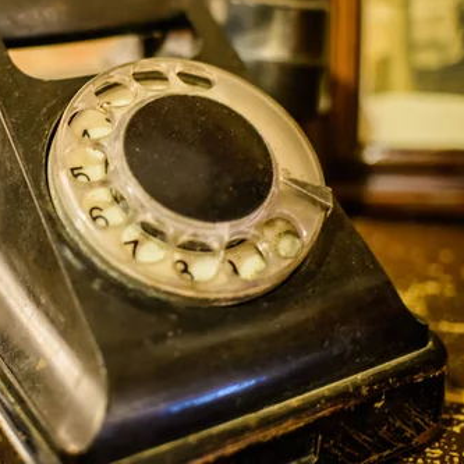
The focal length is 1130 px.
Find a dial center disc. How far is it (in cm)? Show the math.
Pixel: (198, 158)
Edge pixels: (128, 121), (268, 194)
Apparent span = sqrt((268 - 128)**2 + (194 - 121)**2) = 158 px
Physical span ~ 4.4 cm
Distance from the camera = focal length * physical span / apparent span = 1130 * 4.4 / 158 = 31.5 cm
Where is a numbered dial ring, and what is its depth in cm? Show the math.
Pixel: (186, 181)
Edge pixels: (60, 123), (314, 240)
Apparent span = sqrt((314 - 60)**2 + (240 - 123)**2) = 280 px
Physical span ~ 7.7 cm
Distance from the camera = focal length * physical span / apparent span = 1130 * 7.7 / 280 = 31.1 cm
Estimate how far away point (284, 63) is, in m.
0.393
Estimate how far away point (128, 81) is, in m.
0.338
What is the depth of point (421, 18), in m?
0.455
